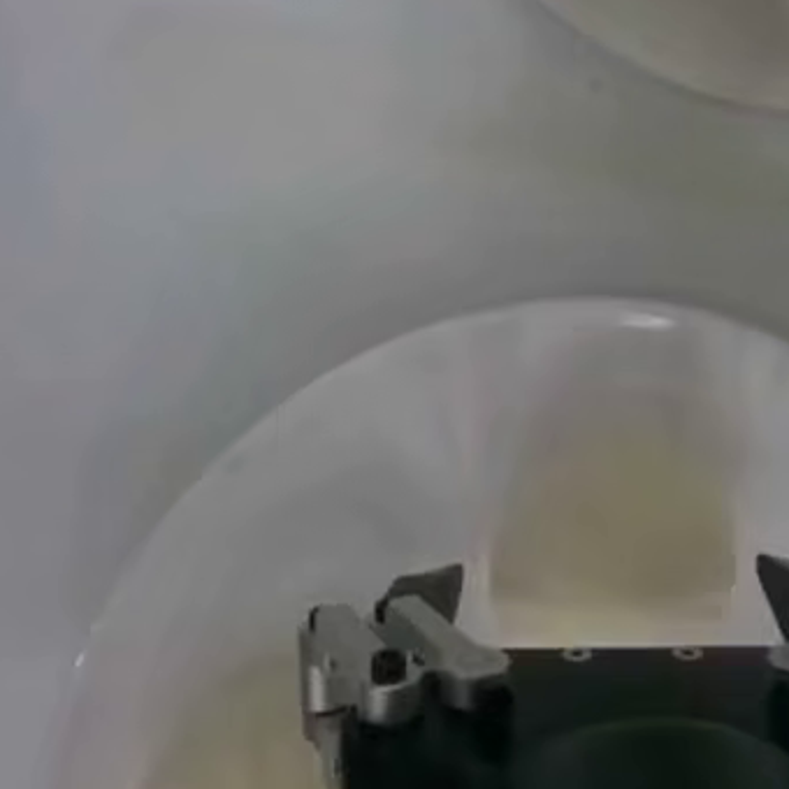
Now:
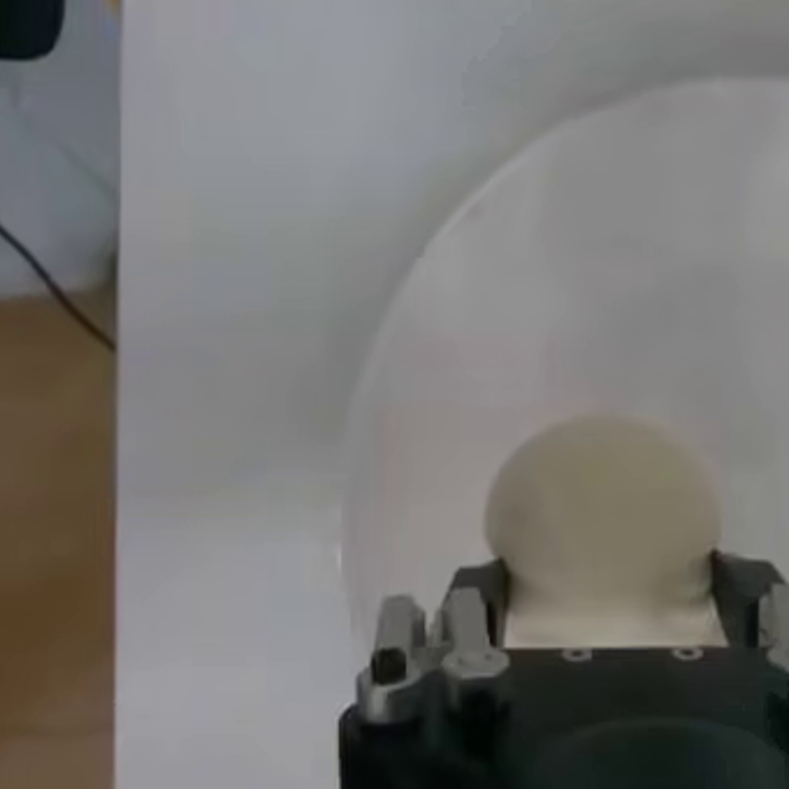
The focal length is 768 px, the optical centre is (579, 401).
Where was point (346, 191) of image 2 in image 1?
[100, 400]
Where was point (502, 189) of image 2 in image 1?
[286, 415]
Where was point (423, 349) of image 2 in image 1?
[180, 603]
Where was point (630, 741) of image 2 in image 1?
on the gripper
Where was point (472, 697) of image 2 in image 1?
on the gripper
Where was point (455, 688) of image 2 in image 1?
on the gripper
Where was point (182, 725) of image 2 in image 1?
out of view
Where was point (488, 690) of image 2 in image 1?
on the gripper
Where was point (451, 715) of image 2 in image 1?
on the gripper
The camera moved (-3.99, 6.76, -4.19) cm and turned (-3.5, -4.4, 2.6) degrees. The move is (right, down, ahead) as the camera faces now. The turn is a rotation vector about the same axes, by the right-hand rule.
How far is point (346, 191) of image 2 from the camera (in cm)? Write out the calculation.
In image 1: (100, 400)
Lens distortion: small
With the camera's turn undone = (100, 400) rotated by (3.5, 4.4, -2.6) degrees = (177, 374)
Disparity in y = 374 - 191 = 183 px
Pixels from centre = 374 - 401 = -27 px
Depth = (focal length × move down - pixels from centre × move ahead) / disparity = (768 × 6.76 - (-27) × (-4.19)) / 183 = (5191.68 - 113.13) / 183 = 5078.55 / 183 = 27.8 cm
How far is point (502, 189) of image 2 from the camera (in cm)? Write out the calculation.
In image 1: (286, 415)
Lens distortion: small
With the camera's turn undone = (286, 415) rotated by (3.5, 4.4, -2.6) degrees = (352, 380)
Disparity in y = 380 - 189 = 191 px
Pixels from centre = 380 - 401 = -21 px
Depth = (focal length × move down - pixels from centre × move ahead) / disparity = (768 × 6.76 - (-21) × (-4.19)) / 191 = (5191.68 - 87.99) / 191 = 5103.69 / 191 = 26.7 cm
